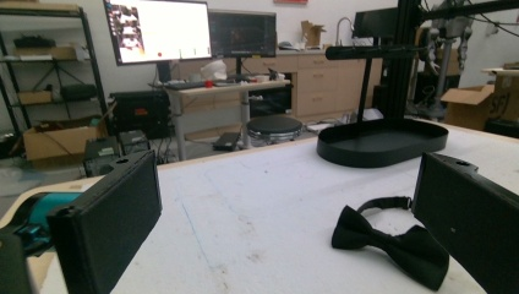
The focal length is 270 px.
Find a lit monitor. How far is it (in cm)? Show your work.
Location: (159, 30)
Edges: (111, 32), (209, 26)
Apparent size = √((209 - 111)² + (32 - 26)²) = 98 px
Real size ≈ 58.5 cm
Depth = focal length · real size / apparent size = 270 · 58.5 / 98 = 161.2 cm
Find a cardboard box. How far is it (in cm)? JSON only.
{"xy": [489, 102], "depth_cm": 195.1}
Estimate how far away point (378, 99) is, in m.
3.260
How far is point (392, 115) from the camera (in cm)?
156.4
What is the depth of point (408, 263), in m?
0.229
